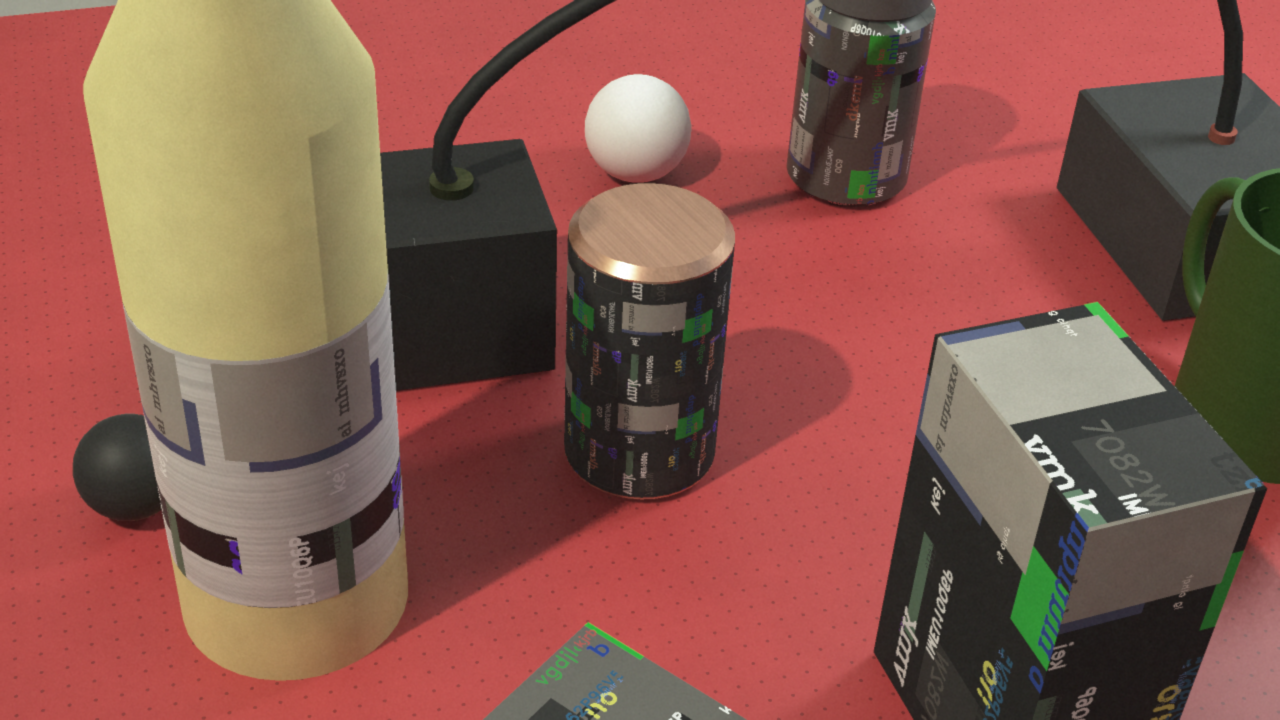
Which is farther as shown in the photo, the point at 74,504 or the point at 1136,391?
the point at 74,504

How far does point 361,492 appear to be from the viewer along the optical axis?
596 mm

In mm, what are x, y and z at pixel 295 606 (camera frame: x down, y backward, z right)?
(89, -611, -125)

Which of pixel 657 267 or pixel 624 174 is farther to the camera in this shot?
pixel 624 174

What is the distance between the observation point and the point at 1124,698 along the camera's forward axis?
0.55 metres

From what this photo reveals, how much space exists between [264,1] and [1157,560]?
31.1cm

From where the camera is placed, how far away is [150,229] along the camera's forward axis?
51.1 centimetres

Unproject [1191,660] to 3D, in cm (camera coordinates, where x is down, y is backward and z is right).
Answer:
(9.8, -55.2, 18.0)

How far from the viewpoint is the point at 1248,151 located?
0.84 metres

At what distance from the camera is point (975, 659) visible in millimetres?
573

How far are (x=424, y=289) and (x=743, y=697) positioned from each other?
227mm

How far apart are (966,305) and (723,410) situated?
0.15 m

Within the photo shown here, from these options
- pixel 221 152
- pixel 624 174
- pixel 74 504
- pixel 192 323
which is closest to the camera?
pixel 221 152

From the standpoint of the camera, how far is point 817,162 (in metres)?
0.88

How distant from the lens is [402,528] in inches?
25.37

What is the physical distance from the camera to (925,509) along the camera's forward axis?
58.9 cm

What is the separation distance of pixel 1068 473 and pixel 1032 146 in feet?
1.59
